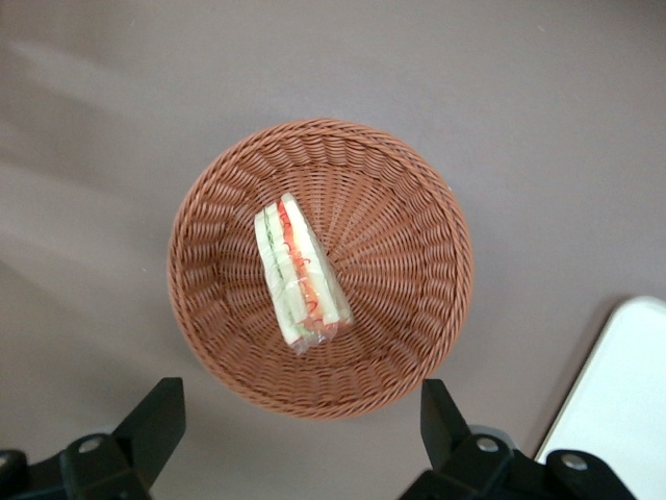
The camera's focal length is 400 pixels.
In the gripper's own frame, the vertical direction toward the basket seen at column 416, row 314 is down.
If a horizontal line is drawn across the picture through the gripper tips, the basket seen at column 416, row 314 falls above it.
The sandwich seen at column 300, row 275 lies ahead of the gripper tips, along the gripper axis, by 17.9 centimeters.
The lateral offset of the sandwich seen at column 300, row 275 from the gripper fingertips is 1.7 centimeters to the left.
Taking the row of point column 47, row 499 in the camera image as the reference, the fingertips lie above it.
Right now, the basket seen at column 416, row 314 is 28.4 centimeters from the gripper tips.
